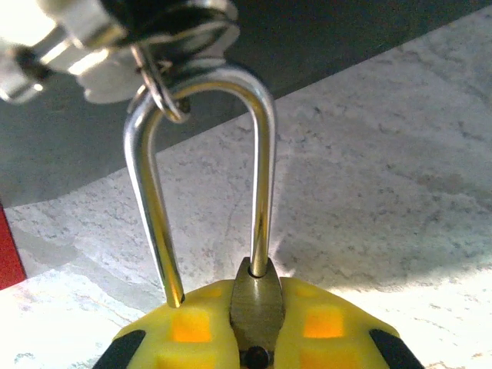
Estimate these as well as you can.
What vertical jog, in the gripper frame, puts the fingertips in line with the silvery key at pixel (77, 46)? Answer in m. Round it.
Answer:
up by 0.07
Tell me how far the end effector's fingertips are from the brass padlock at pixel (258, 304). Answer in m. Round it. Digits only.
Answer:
0.02
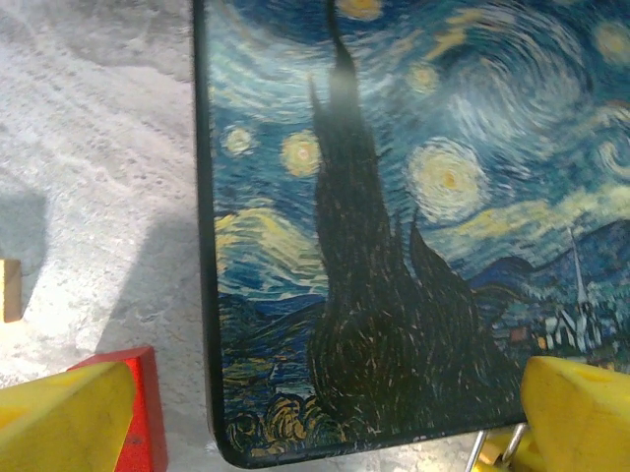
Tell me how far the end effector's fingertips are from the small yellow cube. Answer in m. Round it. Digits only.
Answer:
0.17
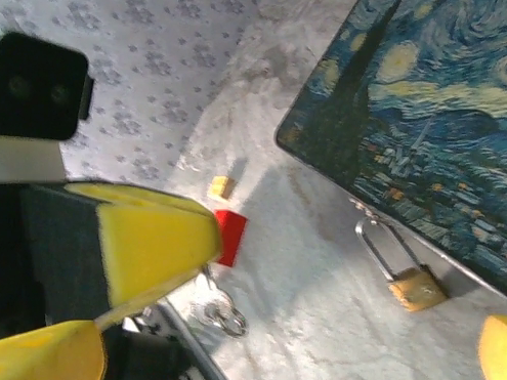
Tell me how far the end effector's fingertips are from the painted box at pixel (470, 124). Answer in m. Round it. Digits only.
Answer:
0.16
